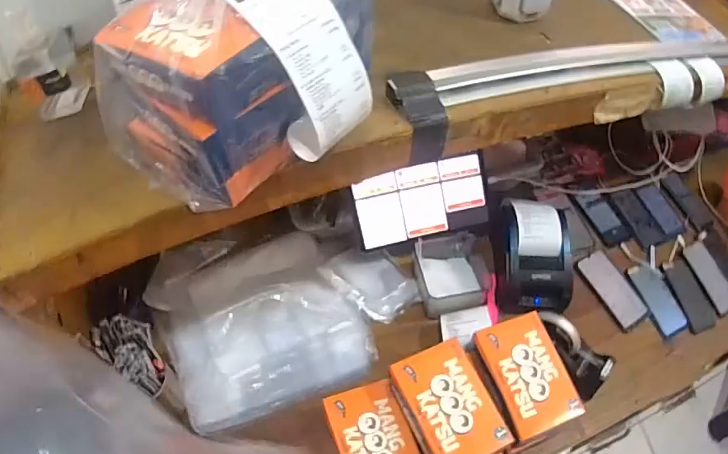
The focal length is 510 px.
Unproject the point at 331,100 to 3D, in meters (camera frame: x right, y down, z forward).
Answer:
(-0.028, -0.116, 0.450)

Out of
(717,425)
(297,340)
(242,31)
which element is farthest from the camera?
(717,425)

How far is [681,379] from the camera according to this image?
790 mm

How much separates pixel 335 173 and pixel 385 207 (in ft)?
1.025

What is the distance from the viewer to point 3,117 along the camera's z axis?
0.629m

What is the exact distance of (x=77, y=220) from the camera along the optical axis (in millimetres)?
498

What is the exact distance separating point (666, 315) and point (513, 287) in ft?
1.084

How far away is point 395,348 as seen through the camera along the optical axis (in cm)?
83.0

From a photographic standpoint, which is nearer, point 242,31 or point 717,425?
point 242,31

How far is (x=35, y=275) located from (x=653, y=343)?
0.979m

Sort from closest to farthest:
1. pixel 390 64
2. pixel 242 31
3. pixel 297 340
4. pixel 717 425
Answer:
1. pixel 242 31
2. pixel 390 64
3. pixel 297 340
4. pixel 717 425

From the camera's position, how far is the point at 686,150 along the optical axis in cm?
102.3

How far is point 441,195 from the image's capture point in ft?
2.902

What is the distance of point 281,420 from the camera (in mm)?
754

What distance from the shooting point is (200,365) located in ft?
2.620

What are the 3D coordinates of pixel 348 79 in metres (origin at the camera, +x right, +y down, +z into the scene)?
(-0.013, -0.138, 0.456)

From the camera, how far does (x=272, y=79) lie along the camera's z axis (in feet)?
1.415

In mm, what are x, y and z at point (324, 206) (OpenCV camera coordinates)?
(-67, -35, 852)

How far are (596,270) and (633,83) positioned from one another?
0.396 meters

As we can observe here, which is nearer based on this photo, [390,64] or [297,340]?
[390,64]

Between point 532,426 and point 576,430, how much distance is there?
14.7cm

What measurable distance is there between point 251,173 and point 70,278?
245 millimetres
